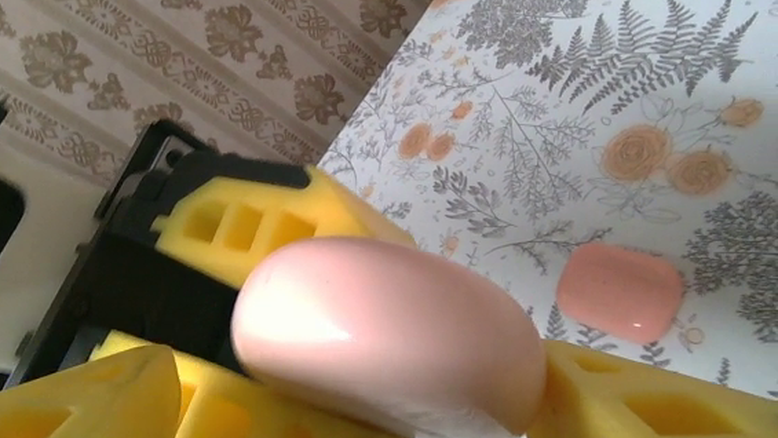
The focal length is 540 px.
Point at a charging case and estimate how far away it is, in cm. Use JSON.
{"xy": [386, 338], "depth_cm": 6.6}
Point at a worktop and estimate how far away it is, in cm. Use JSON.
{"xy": [613, 40], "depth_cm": 38.9}
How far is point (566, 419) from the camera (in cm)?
7.5
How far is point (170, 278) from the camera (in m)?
0.140
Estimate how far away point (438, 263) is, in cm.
7.4
